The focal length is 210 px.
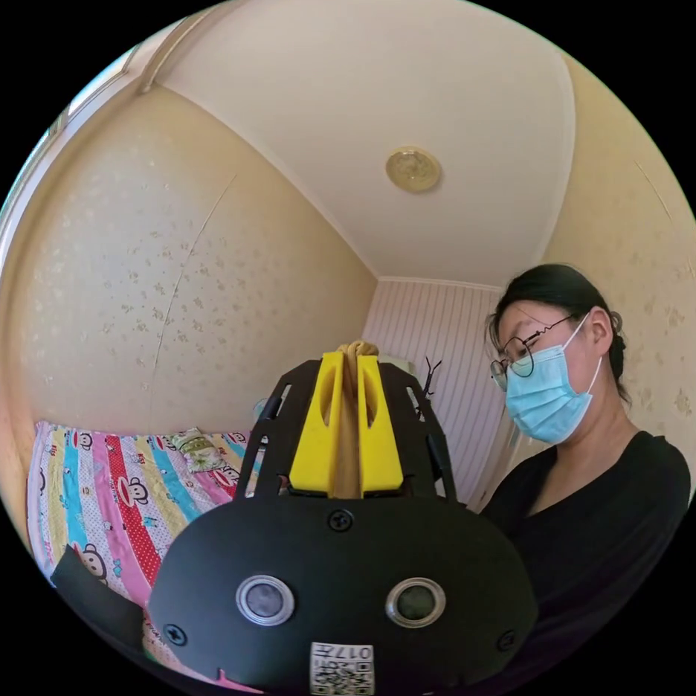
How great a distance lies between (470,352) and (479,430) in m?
1.08

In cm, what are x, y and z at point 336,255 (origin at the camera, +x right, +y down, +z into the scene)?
(-15.0, -120.0, 257.9)

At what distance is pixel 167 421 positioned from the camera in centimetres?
122.0

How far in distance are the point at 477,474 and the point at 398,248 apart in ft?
10.48

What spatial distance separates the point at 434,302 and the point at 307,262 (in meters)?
1.97

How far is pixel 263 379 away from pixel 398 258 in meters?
2.33

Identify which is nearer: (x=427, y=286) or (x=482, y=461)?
(x=482, y=461)

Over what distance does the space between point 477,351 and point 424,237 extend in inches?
64.64

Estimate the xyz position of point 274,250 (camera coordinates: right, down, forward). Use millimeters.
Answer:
(-694, -924, 1811)

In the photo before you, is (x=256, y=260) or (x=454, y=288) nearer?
(x=256, y=260)

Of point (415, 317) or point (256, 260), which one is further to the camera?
point (415, 317)

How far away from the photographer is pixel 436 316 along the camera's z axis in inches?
116.25

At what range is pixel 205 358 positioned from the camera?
1.47m

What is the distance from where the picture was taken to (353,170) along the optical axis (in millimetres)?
1525

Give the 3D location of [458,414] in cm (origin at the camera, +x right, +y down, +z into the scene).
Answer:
(147.8, 87.7, 248.6)

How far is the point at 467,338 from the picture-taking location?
266.6cm

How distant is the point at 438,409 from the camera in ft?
8.45

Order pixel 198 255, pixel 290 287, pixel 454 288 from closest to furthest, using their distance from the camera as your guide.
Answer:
pixel 198 255, pixel 290 287, pixel 454 288

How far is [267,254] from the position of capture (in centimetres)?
175.2

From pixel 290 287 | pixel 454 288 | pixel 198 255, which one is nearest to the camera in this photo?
pixel 198 255

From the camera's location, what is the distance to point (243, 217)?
1.45 m

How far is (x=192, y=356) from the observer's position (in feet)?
4.49

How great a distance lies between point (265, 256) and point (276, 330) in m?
0.73
